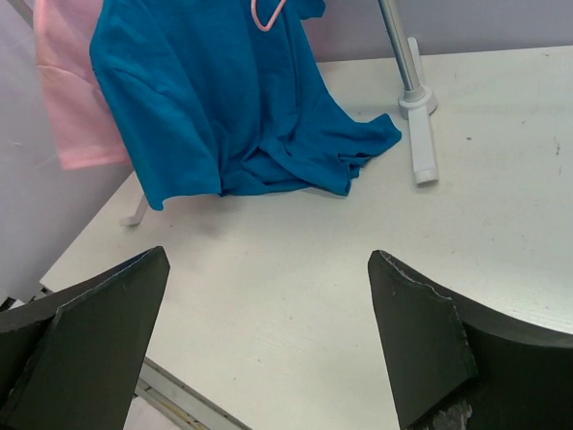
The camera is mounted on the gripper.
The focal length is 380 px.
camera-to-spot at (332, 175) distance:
602 millimetres.
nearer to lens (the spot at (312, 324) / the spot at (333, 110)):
The spot at (312, 324).
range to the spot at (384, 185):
570 millimetres.
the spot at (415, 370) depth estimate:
102 millimetres.
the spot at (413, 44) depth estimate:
721 millimetres.
